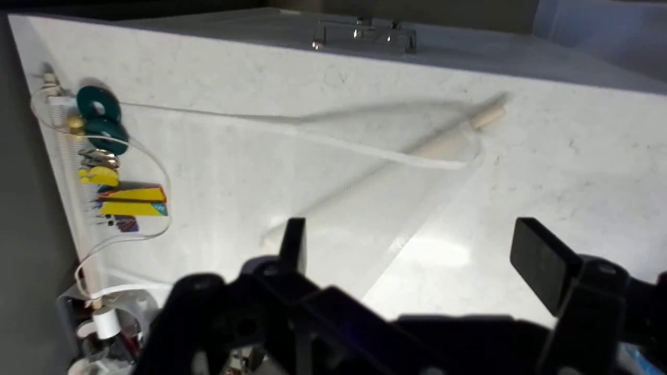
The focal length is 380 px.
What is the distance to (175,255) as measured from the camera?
0.57 metres

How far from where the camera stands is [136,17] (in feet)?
2.17

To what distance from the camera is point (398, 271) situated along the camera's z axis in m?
0.51

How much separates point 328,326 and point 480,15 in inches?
48.80

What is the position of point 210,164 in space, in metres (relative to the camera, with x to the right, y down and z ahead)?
(-0.160, -0.030, 0.488)

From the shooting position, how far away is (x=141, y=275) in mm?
610

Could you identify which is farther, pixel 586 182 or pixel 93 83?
pixel 93 83

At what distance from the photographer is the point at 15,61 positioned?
1.585 ft

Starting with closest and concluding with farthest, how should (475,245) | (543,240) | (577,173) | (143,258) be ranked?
1. (543,240)
2. (577,173)
3. (475,245)
4. (143,258)

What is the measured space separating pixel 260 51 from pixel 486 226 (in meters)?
0.33

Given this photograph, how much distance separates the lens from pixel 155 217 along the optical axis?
546 millimetres

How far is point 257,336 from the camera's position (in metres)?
0.12

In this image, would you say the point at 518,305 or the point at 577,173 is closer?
the point at 577,173

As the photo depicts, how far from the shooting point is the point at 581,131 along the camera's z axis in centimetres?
38.6

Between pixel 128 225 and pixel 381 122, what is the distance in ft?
1.31

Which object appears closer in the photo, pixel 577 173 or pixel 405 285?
pixel 577 173

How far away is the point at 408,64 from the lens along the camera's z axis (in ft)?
1.27

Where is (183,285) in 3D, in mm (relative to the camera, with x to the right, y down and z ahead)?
(-42, 27, 106)

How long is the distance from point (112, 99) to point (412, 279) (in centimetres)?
44.4

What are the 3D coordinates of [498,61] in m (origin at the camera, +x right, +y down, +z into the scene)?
(0.188, -0.148, 0.444)

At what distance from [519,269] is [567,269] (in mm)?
31

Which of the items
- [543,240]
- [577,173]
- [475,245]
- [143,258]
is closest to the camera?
[543,240]

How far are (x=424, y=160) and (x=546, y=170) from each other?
0.427 ft
